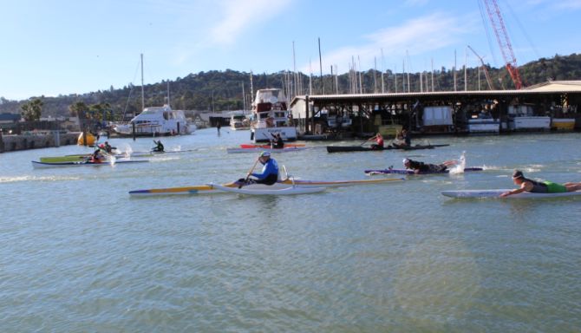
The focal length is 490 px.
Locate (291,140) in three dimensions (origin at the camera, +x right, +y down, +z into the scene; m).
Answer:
(0.13, -2.60, 48.41)

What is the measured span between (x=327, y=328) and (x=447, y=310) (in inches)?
77.7

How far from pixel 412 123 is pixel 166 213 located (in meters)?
41.9

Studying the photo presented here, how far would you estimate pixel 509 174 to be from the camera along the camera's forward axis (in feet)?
71.1

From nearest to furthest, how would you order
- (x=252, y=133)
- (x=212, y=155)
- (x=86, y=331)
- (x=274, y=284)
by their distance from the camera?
(x=86, y=331) → (x=274, y=284) → (x=212, y=155) → (x=252, y=133)

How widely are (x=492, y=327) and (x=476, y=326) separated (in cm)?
22

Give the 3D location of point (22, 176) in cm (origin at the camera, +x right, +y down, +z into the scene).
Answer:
(-1470, 55, 2711)

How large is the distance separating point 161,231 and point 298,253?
14.9ft

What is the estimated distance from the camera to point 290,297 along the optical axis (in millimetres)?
8516

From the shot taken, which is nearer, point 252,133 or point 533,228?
point 533,228

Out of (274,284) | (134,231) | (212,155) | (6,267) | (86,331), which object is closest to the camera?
(86,331)

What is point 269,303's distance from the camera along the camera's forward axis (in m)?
8.34

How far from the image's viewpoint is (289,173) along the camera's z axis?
83.9ft

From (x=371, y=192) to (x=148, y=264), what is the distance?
9.60 meters

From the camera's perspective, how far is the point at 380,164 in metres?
26.9

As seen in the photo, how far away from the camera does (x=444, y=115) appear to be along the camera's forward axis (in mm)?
52281

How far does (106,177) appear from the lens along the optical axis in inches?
1004

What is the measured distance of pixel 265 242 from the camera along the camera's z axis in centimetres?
1200

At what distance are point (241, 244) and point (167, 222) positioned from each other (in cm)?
365

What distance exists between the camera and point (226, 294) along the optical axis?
8805mm

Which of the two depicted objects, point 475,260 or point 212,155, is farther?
point 212,155

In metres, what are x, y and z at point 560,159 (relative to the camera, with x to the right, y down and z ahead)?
(14.71, -0.35, 26.86)

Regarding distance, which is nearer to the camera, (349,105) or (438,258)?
(438,258)
